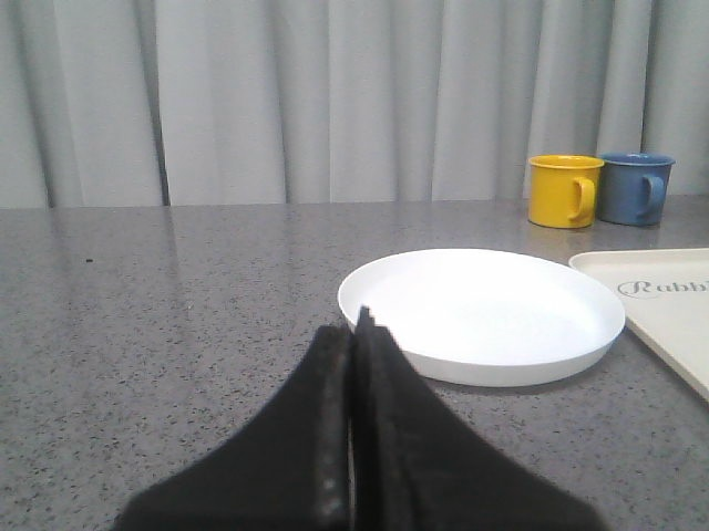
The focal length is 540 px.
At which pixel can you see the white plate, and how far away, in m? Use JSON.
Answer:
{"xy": [482, 310], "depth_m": 0.394}

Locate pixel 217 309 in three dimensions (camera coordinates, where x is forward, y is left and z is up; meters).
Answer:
(0.406, 0.103, -0.051)

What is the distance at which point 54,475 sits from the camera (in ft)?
0.80

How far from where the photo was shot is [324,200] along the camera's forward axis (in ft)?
2.38

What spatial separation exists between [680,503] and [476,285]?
0.23 metres

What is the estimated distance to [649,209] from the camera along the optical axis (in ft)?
1.87

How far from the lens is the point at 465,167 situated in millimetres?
704

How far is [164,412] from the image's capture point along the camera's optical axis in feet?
0.94

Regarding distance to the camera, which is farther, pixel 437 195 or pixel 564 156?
pixel 437 195

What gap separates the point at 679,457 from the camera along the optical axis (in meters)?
0.25

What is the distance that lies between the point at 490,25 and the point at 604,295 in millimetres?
403

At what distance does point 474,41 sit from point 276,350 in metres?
0.47

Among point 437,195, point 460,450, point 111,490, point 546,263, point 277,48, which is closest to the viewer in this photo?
point 460,450

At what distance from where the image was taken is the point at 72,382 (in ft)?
1.03

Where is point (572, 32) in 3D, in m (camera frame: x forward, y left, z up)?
(0.650, -0.257, 0.248)

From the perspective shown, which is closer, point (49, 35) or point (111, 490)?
point (111, 490)

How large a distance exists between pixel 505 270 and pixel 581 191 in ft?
0.57

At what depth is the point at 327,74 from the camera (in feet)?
2.21
